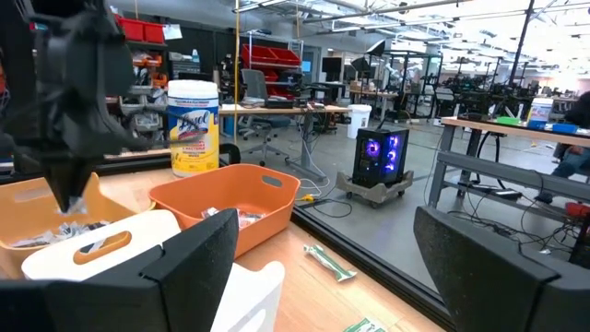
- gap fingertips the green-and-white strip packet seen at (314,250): 34 centimetres.
